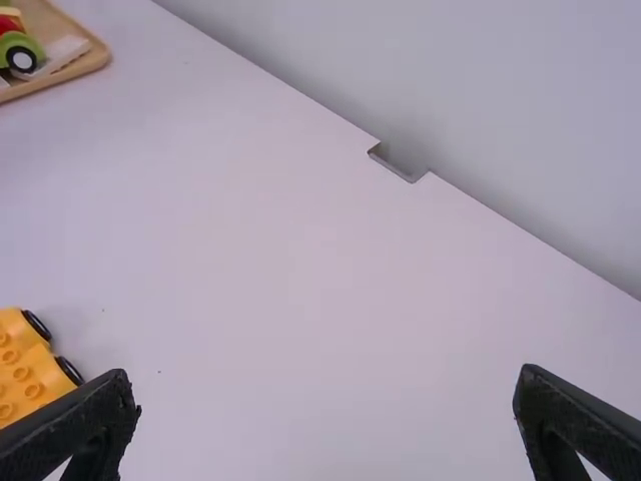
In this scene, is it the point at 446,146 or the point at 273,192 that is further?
the point at 446,146

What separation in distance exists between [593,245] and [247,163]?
341 millimetres

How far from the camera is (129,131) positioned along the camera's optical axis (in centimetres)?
42.2

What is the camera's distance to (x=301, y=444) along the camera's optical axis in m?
0.251

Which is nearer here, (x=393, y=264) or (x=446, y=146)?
(x=393, y=264)

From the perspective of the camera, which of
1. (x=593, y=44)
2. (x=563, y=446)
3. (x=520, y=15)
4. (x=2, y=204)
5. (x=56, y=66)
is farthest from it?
(x=56, y=66)

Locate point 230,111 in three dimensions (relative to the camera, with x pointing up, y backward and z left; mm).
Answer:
(155, -456, 106)

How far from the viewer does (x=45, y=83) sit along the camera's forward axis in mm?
451

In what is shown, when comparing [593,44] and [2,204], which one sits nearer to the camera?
[593,44]

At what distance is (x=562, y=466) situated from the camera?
80 mm

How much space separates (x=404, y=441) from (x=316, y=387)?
6.7cm

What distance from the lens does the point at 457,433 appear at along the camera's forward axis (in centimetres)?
26.1

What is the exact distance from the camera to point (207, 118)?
17.51 inches

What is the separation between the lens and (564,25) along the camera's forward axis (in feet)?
0.947

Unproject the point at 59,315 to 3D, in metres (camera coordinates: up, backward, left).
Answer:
(-0.053, -0.292, 0.197)

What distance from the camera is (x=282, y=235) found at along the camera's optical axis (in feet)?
1.152

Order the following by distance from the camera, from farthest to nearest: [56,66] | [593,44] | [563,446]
1. [56,66]
2. [593,44]
3. [563,446]

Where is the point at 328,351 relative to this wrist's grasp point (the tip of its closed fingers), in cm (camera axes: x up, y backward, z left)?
(-4.3, -19.5, -0.4)

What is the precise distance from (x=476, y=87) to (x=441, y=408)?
280 mm

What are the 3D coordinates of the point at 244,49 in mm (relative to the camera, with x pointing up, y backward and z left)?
(279, -556, 109)

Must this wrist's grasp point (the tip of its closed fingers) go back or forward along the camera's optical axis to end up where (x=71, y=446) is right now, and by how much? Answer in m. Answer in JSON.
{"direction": "back", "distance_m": 0.022}

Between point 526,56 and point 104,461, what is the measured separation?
37.4cm

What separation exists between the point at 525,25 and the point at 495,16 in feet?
0.084

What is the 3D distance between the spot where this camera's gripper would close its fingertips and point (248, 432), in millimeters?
187

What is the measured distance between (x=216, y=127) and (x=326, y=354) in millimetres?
284

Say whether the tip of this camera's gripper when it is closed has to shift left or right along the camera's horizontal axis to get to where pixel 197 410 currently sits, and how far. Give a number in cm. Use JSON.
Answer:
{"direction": "left", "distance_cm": 8.3}

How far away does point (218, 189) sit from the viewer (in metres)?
0.380
